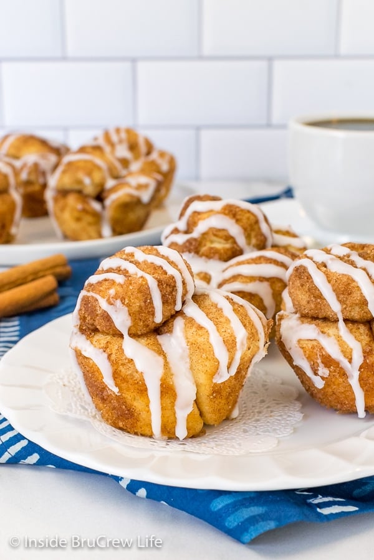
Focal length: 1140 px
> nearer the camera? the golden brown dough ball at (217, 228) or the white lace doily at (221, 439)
the white lace doily
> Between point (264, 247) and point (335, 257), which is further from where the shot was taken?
point (264, 247)
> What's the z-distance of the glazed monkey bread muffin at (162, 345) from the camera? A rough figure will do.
46 centimeters
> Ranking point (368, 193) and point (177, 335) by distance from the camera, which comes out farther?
point (368, 193)
